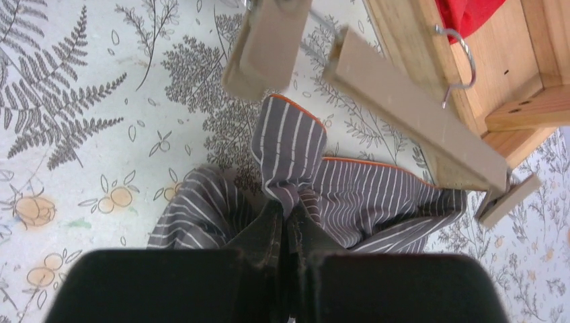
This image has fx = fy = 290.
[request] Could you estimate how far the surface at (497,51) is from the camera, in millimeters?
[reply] 329
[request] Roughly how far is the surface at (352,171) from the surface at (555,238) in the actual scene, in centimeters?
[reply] 36.6
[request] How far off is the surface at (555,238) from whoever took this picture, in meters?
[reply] 0.401
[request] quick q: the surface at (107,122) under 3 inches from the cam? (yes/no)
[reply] No.
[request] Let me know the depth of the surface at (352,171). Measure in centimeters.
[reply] 24.5
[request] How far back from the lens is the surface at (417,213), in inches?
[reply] 10.7
